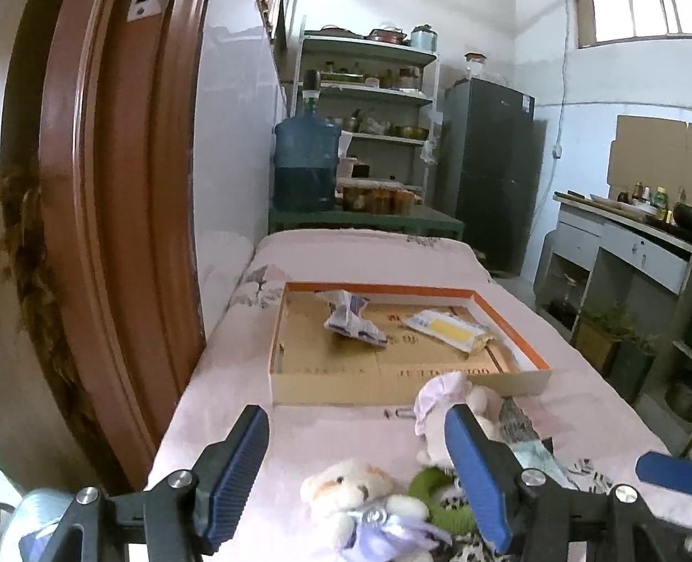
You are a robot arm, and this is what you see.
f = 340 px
| more distant of the purple dress @ (372, 520) / the yellow packet @ (445, 329) | the yellow packet |
| distance the dark fridge @ (491, 166) to the yellow packet @ (445, 329) | 2196 millimetres |
| the dark fridge @ (491, 166) z distance from camera | 2197 millimetres |
| distance from camera to the blue-white packet @ (351, 316) | 392 millimetres |
| distance from camera to the spot at pixel (186, 120) | 284 millimetres |
